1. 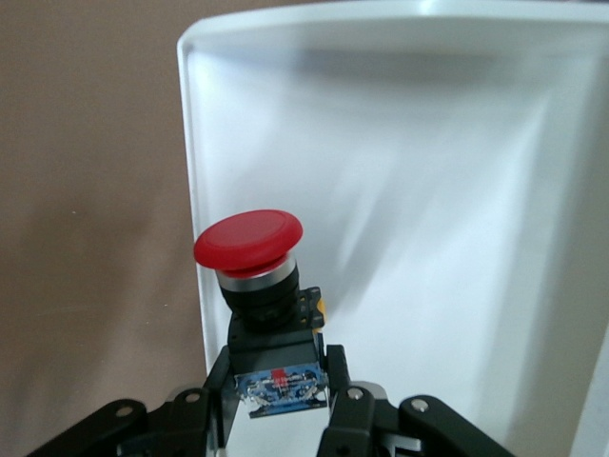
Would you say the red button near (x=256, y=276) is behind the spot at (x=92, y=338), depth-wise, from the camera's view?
No.

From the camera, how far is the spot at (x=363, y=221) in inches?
It's about 9.2 in away.

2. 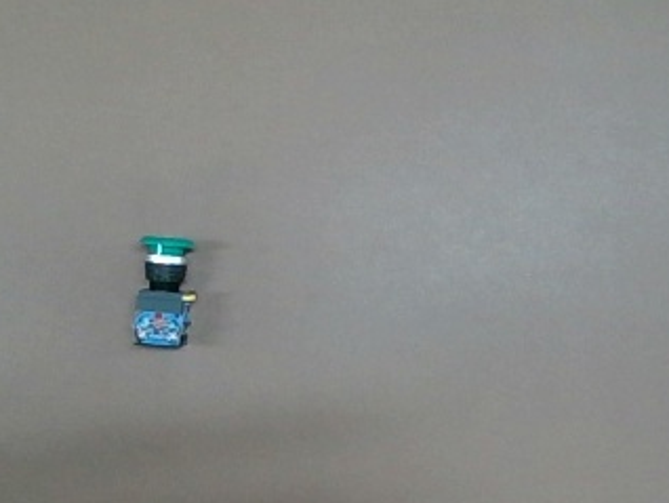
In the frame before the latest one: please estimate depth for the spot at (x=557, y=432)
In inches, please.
9.6 in, roughly.

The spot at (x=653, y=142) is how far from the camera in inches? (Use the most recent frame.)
Approximately 23.8 in.

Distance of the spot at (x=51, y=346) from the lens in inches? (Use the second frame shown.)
I'd say 24.1 in.

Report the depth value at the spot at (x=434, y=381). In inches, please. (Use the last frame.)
Close to 23.6 in.

